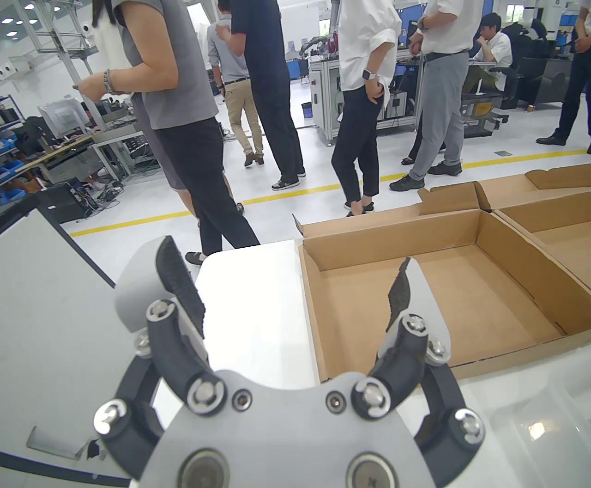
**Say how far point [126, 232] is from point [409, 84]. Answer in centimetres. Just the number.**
374

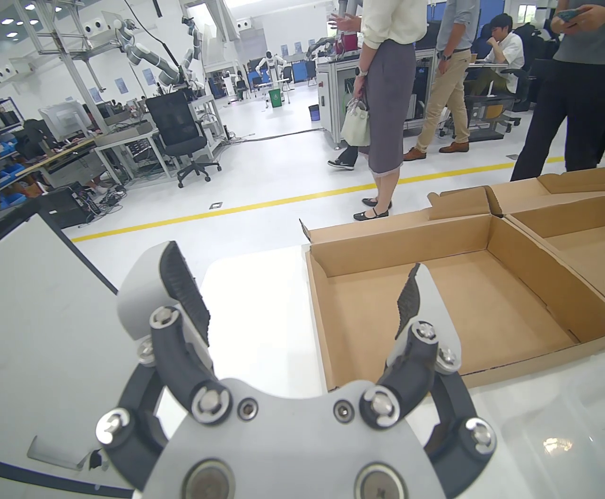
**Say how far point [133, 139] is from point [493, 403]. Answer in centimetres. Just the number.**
385

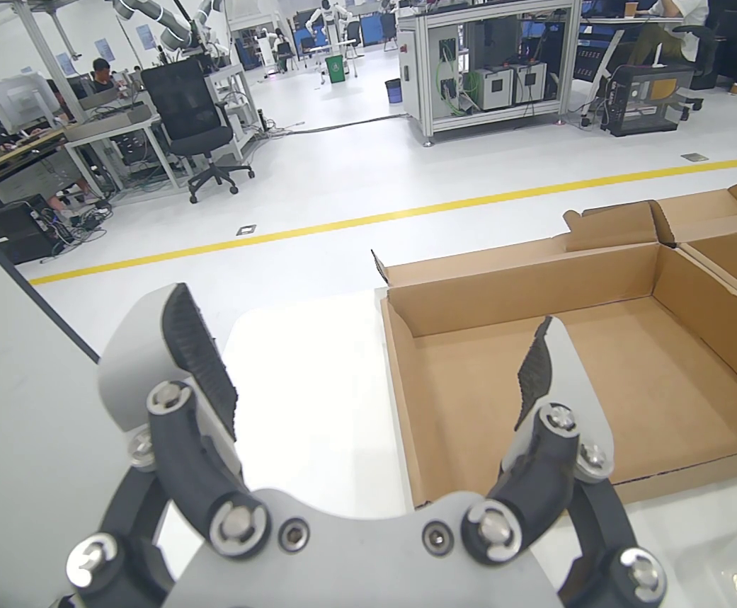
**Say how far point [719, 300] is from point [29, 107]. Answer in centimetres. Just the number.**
462

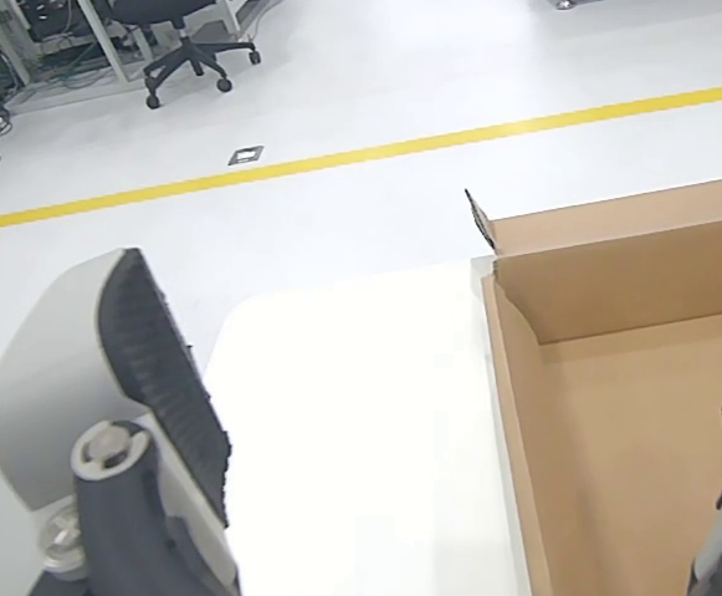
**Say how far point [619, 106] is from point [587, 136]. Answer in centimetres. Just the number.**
23

